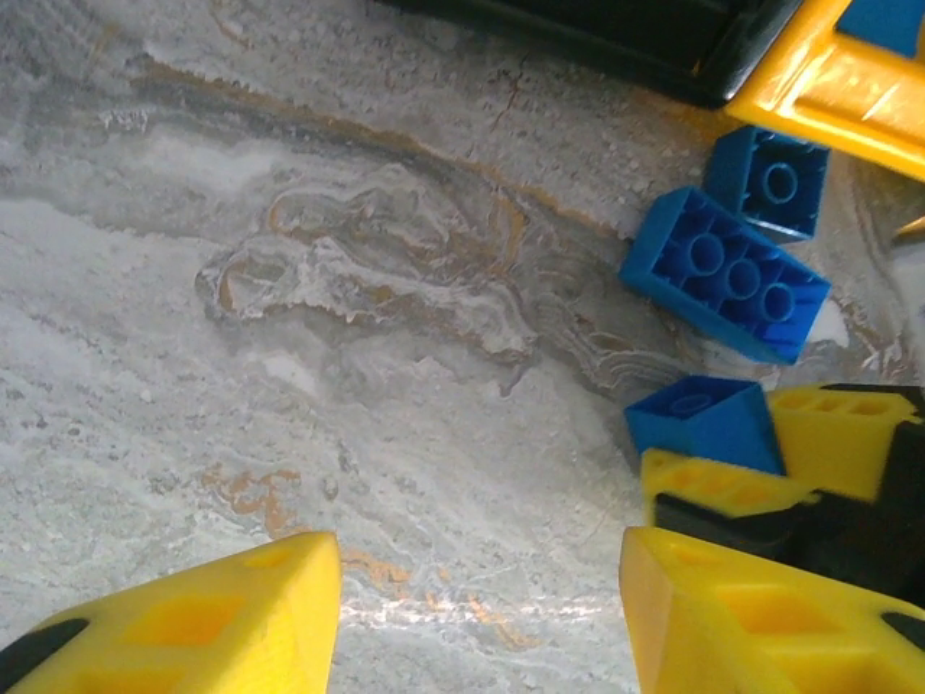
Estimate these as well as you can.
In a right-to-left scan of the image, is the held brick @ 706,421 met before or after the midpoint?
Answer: Before.
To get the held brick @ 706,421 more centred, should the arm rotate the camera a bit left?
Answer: No.
